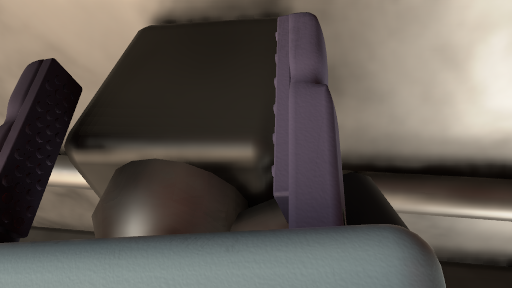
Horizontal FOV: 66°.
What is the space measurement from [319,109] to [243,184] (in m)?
0.045

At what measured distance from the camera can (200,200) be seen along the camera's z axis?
0.372 ft

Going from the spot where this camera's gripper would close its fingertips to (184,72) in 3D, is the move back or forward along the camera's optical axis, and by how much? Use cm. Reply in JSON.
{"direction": "forward", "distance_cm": 2.7}

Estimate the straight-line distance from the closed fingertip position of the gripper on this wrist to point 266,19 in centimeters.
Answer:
4.8

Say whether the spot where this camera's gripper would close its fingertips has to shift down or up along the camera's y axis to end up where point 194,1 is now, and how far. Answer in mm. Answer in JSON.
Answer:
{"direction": "up", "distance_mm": 29}

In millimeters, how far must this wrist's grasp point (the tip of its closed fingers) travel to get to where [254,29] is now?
42

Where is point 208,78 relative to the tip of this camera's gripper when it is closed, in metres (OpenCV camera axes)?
(-0.024, 0.008, 0.022)

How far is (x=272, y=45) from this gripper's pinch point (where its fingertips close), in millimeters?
30

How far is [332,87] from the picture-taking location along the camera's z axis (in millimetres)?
186

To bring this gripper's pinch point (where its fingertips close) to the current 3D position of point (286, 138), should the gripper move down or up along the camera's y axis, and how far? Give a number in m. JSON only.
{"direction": "down", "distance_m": 0.030}

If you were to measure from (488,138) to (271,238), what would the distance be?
6.82 inches

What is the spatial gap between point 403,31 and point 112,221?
130 millimetres

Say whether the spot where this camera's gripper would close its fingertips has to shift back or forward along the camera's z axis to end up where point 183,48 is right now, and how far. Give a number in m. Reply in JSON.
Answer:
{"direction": "forward", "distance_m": 0.039}

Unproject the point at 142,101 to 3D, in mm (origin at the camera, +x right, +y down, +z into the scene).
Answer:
(-39, -15, 134)

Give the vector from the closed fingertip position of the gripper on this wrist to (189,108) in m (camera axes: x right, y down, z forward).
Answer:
(-0.029, 0.019, 0.013)

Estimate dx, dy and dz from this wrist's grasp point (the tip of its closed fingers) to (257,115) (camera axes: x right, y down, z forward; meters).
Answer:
(-0.007, 0.022, 0.005)

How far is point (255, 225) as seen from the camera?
11.7 centimetres

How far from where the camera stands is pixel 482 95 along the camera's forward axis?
0.174 m

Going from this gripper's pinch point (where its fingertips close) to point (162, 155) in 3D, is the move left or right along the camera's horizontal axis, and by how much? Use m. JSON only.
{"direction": "left", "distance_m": 0.036}

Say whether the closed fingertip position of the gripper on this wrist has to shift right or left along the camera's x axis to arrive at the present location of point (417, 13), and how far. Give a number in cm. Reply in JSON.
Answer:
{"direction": "right", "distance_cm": 5.5}
